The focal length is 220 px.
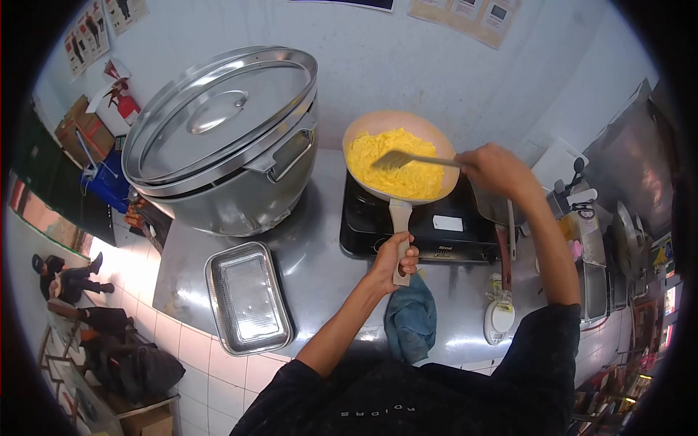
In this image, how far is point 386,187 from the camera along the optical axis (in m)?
0.503

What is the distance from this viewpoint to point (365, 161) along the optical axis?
1.877ft

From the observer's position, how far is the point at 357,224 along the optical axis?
594 millimetres

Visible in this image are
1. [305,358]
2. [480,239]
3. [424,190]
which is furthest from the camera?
[480,239]

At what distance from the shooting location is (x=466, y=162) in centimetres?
31.2

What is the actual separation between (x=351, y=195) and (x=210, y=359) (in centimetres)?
152.6

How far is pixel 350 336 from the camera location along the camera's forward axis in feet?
1.152

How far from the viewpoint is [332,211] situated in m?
1.030

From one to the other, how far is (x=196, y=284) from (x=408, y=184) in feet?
2.317

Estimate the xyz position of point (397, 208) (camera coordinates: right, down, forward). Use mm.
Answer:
(103, -30, 468)

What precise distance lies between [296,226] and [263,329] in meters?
0.378

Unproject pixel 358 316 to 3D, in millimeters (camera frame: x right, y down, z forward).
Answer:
(16, 161, 359)

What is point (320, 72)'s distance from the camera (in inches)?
26.59

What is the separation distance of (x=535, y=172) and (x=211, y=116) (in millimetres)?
1122

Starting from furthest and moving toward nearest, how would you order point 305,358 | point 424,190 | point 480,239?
point 480,239, point 424,190, point 305,358

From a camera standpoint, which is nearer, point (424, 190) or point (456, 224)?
point (424, 190)

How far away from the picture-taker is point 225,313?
21.01 inches

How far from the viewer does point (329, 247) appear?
1.131 m

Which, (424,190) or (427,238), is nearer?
(424,190)

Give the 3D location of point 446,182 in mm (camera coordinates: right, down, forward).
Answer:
(266, -109, 562)

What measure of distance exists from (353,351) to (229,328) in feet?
1.154

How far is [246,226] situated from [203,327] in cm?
37.9
